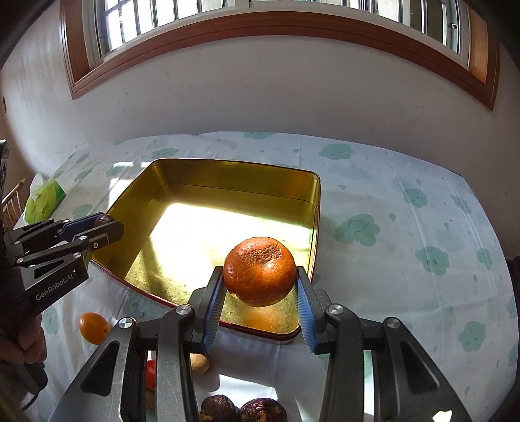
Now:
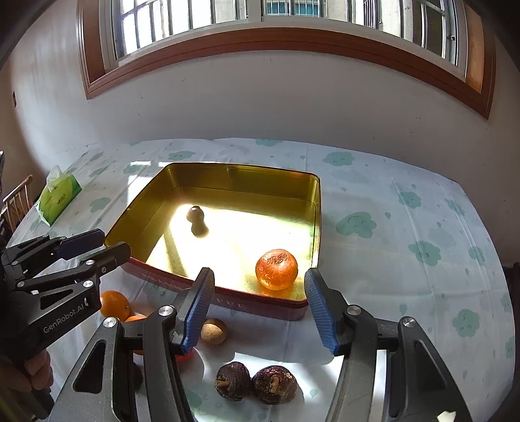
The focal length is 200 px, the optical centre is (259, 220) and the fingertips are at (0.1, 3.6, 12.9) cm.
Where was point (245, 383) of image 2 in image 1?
[230, 419]
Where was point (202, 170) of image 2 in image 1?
[190, 166]
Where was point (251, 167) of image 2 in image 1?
[239, 165]
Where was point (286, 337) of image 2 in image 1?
[276, 364]
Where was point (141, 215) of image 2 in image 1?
[125, 217]
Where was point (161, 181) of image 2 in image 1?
[147, 179]
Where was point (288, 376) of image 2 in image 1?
[278, 411]
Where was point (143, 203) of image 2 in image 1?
[127, 203]
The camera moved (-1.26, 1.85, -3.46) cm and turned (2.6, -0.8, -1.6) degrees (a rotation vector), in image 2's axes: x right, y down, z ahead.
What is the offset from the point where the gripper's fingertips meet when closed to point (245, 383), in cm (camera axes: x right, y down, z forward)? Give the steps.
In image 1: (230, 419)
Lens distortion: too large to triangulate
Depth ≈ 11.5 cm
Right of the camera ≈ -1.0 cm
Down from the camera ≈ 12.5 cm
From the fingertips = (right, down, depth) - fingertips = (-1.0, 12.5, 11.5) - (0.1, 3.6, 12.9) = (-1.1, 8.9, -1.4) cm
Between the fingers? no
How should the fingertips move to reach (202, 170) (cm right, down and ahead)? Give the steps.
In image 1: (190, 166)
Lens distortion: too large to triangulate
Depth ≈ 29.4 cm
Right of the camera ≈ -8.8 cm
Down from the camera ≈ -7.7 cm
From the fingertips = (right, down, depth) - fingertips = (-8.8, -7.7, 29.4) - (0.1, 3.6, 12.9) = (-8.9, -11.3, 16.5) cm
Between the fingers? no
